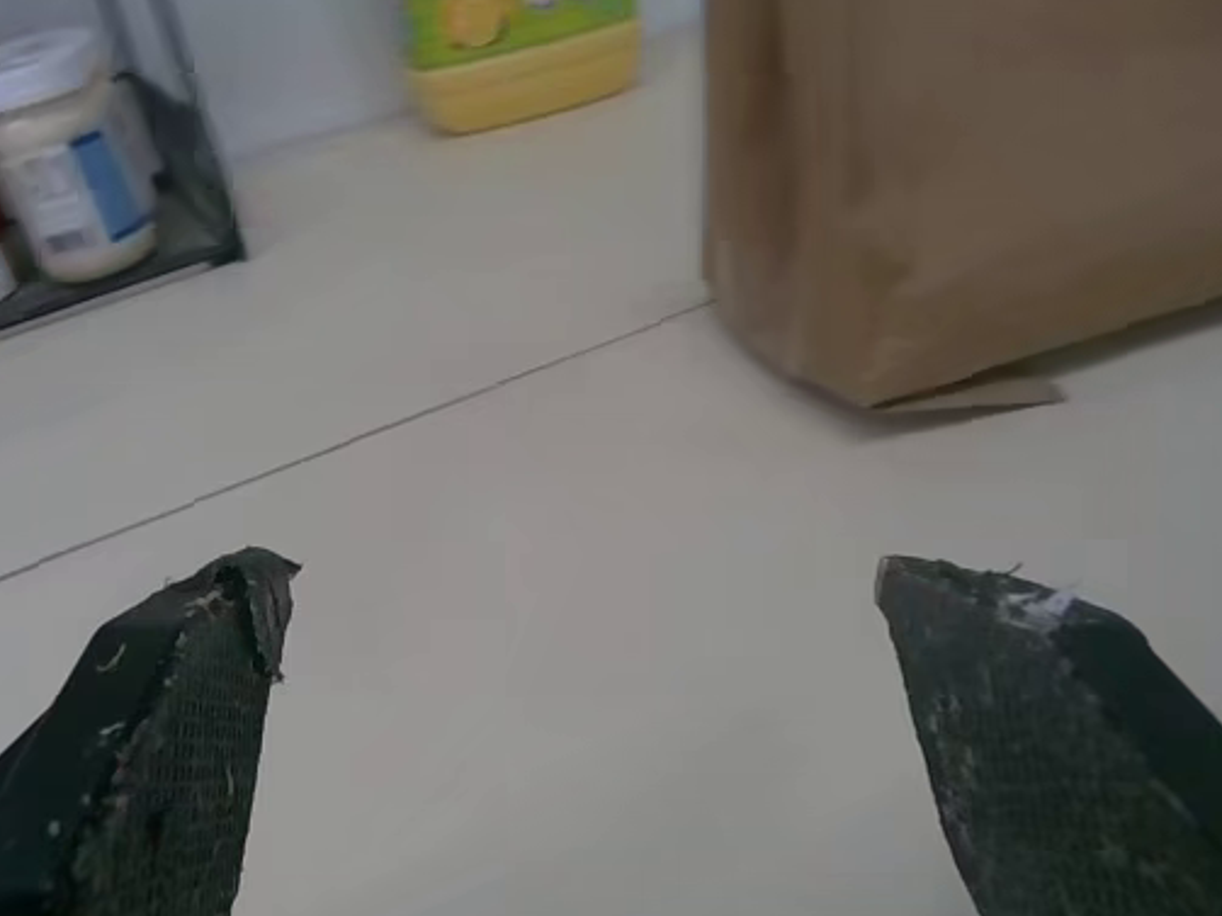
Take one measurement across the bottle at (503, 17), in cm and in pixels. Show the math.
True size ~ 14.3 cm
Edge pixels: (408, 27), (635, 5)
Size in the image = sqrt((635 - 408)**2 + (27 - 5)**2) = 228 px
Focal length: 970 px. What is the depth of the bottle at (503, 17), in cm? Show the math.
Depth = focal length * true size / size in the image = 970 * 14.3 / 228 = 60.8 cm
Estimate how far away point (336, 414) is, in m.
0.33
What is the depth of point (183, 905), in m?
0.07
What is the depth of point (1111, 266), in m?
0.26
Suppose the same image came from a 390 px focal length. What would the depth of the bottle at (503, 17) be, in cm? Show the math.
Depth = focal length * true size / size in the image = 390 * 14.3 / 228 = 24.5 cm
